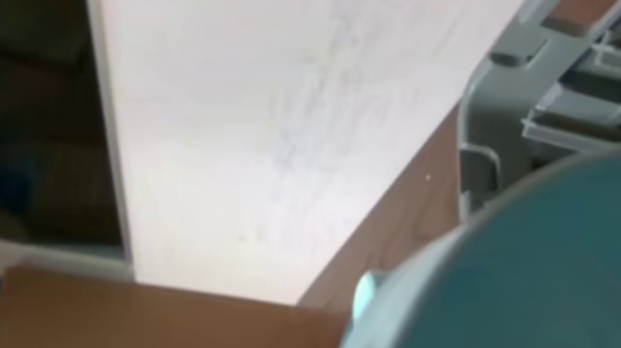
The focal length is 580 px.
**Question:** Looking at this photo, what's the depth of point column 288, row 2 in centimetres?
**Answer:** 51.2

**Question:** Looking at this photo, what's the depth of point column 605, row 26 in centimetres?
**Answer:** 27.4

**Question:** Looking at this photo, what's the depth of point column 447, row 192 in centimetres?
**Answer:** 57.7

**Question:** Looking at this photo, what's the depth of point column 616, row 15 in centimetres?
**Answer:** 26.8

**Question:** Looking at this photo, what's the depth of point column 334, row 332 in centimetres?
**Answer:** 92.4

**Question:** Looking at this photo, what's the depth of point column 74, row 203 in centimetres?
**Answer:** 132.3

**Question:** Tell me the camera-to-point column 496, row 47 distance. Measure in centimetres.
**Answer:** 30.2

